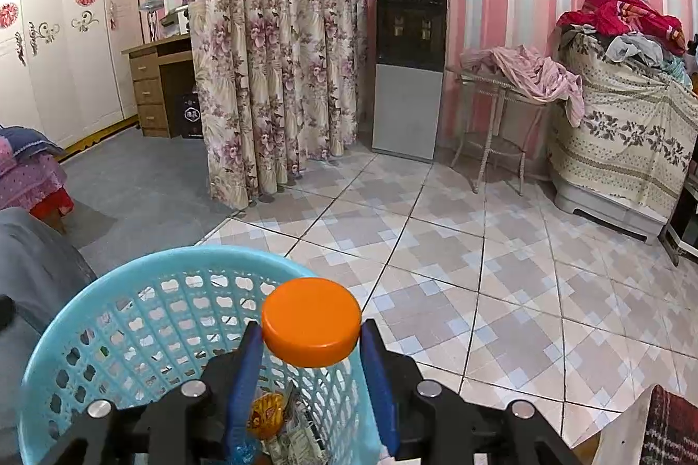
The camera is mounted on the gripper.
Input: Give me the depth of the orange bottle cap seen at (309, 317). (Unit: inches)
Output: Estimated at 4.7 inches.
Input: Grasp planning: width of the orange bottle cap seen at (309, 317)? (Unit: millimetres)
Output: About 37 millimetres, judging by the image.
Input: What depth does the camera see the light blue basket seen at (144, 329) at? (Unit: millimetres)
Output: The depth is 267 millimetres.
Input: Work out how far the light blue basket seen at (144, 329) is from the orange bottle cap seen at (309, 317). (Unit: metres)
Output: Around 0.220 metres, point to point.
